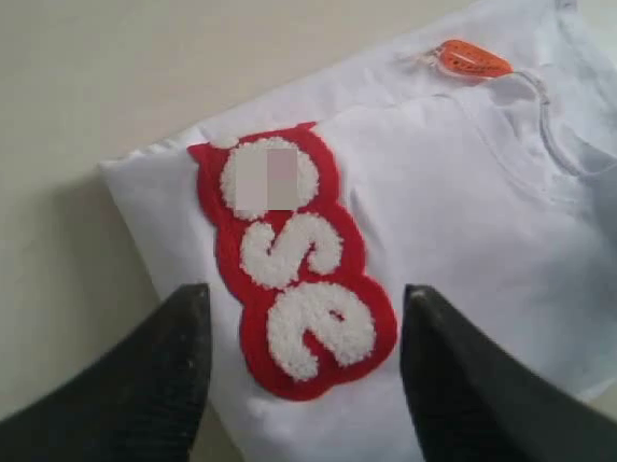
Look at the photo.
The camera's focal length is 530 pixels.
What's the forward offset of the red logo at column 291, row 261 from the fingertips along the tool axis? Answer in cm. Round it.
approx. 11 centimeters
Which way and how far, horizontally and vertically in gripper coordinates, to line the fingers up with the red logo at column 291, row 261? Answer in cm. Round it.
1 centimeter left and 5 centimeters down
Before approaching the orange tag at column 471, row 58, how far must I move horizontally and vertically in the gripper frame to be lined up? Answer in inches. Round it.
4 inches right and 1 inch up
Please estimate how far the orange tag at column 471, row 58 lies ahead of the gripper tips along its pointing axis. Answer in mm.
approx. 263 millimeters
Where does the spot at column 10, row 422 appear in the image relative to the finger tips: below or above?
below
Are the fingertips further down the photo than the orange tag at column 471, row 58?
yes
